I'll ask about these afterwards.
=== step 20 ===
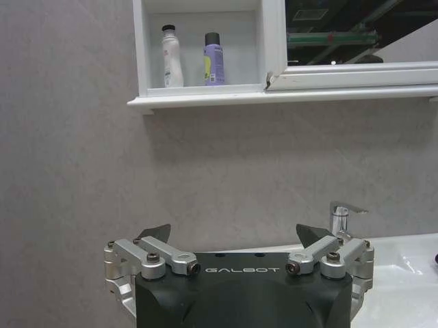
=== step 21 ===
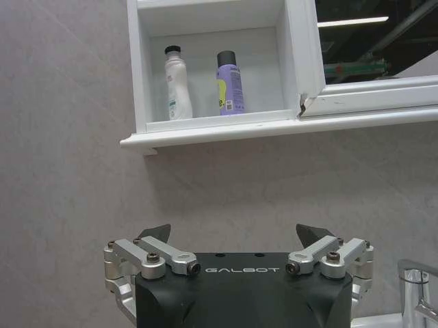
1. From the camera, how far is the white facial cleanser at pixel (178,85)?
49.0 cm
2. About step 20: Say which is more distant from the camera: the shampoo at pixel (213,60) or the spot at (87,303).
the spot at (87,303)
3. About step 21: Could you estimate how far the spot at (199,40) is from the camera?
56.7 cm
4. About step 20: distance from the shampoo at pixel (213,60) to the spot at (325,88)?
25.6 cm
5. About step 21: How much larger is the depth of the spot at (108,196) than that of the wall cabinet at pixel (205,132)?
11.7 cm
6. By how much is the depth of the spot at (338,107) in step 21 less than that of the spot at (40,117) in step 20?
23.7 cm
